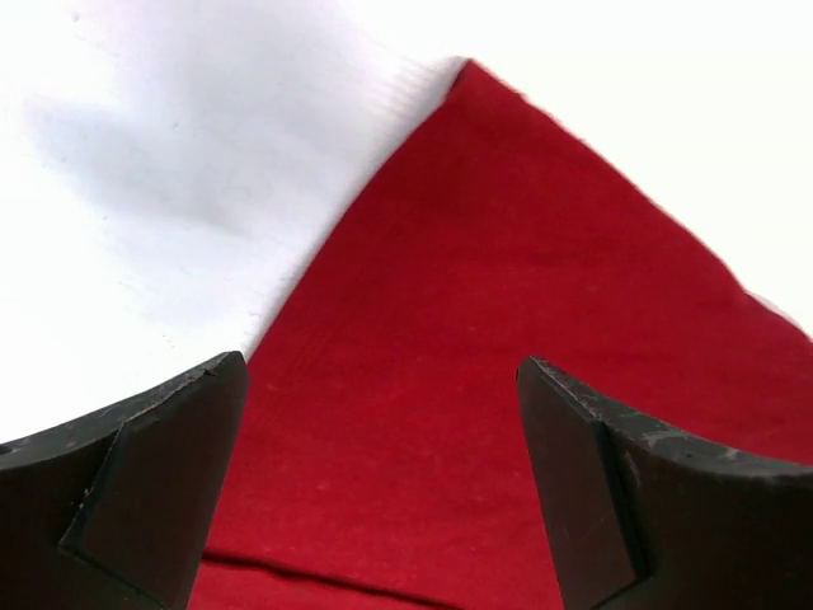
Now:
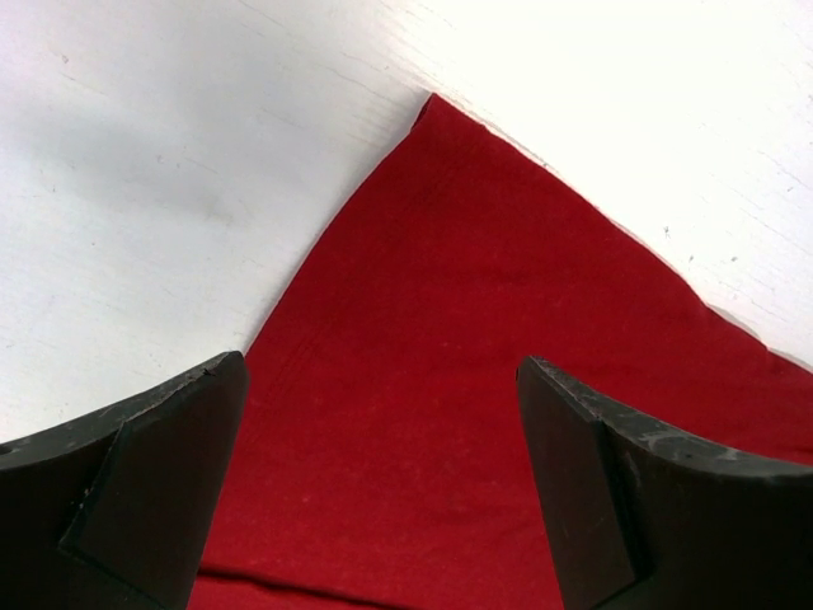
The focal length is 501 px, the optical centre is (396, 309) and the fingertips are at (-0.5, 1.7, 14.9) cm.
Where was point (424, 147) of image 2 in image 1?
[458, 116]
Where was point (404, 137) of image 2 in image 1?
[436, 107]
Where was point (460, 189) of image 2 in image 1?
[493, 164]
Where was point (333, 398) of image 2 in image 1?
[353, 383]
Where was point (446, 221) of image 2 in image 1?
[477, 198]
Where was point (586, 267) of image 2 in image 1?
[622, 250]
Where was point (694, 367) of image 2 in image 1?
[730, 358]
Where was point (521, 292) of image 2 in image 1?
[553, 276]
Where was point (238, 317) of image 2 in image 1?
[255, 297]
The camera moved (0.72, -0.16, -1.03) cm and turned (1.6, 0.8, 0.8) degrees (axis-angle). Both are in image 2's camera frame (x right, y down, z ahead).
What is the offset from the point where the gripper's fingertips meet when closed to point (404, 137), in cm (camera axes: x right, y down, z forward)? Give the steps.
In image 1: (436, 107)
Lens distortion: small
With the camera's turn undone = (436, 107) rotated by (-1.6, -0.8, -0.8) degrees = (426, 123)
Shift in x = 426 - 404 = 22 px
Pixels from centre = 426 - 396 = 30 px
Depth = (focal length * move right - pixels from centre * move ahead) / shift = (501 * 0.72 - 30 * (-1.03)) / 22 = (360.72 - (-30.9)) / 22 = 391.62 / 22 = 17.8 cm
Right of the camera = (x - centre x) * depth / focal length = (404 - 396) * 17.8 / 501 = 0.3 cm
Down from the camera = (y - centre y) * depth / focal length = (137 - 309) * 17.8 / 501 = -6.1 cm
Offset = (right, down, depth) - fingertips = (0.3, -6.1, 17.8) - (-0.5, 1.7, 14.9) = (0.8, -7.8, 2.9) cm
Would the fingertips close on that exact spot? no
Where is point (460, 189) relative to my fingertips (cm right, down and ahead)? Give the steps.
In image 1: (493, 164)
Lens distortion: small
With the camera's turn undone = (493, 164) rotated by (-1.6, -0.8, -0.8) degrees = (483, 178)
Shift in x = 483 - 460 = 23 px
Pixels from centre = 483 - 396 = 87 px
Depth = (focal length * move right - pixels from centre * move ahead) / shift = (501 * 0.72 - 87 * (-1.03)) / 23 = (360.72 - (-89.61)) / 23 = 450.33 / 23 = 19.6 cm
Right of the camera = (x - centre x) * depth / focal length = (460 - 396) * 19.6 / 501 = 2.5 cm
Down from the camera = (y - centre y) * depth / focal length = (189 - 309) * 19.6 / 501 = -4.7 cm
Offset = (right, down, depth) - fingertips = (2.5, -4.7, 19.6) - (-0.5, 1.7, 14.9) = (3.0, -6.4, 4.7) cm
Would the fingertips close on that exact spot? no
